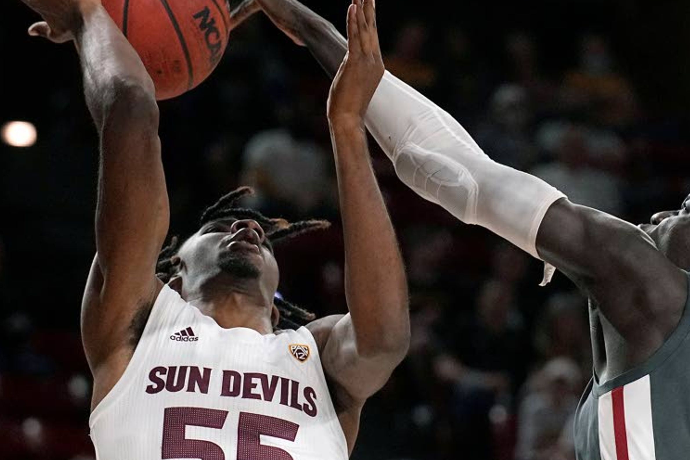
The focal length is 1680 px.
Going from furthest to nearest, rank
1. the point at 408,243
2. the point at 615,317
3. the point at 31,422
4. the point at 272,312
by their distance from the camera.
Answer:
the point at 408,243, the point at 31,422, the point at 272,312, the point at 615,317

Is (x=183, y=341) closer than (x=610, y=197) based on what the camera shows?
Yes

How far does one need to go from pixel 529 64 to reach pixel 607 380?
12.3 metres

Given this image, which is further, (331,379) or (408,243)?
(408,243)

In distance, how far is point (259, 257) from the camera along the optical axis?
4408 millimetres

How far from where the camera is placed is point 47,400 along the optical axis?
10.7 m

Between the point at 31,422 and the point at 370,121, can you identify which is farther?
the point at 31,422

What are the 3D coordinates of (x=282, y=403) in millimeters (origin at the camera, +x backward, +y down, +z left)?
(-4097, 424, 152)

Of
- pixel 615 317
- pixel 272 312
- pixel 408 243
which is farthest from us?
pixel 408 243

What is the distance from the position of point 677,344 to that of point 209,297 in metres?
1.27

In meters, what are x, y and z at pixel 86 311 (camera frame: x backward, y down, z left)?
(-4.13, 0.20, 0.63)

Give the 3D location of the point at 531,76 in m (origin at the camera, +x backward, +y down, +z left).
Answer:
(-15.92, -1.46, -1.78)

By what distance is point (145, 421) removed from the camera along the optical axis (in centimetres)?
403

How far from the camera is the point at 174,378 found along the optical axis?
4077mm

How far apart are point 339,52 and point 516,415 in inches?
269

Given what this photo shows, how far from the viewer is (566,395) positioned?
10.5 metres

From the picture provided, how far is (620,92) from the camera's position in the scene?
1649 centimetres

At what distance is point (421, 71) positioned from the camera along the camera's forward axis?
50.7 feet

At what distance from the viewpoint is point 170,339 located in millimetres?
4146

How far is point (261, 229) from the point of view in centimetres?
457

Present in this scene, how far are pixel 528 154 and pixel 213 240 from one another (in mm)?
9169

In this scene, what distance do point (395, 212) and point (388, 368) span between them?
29.7 ft

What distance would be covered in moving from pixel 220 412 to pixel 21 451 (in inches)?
255
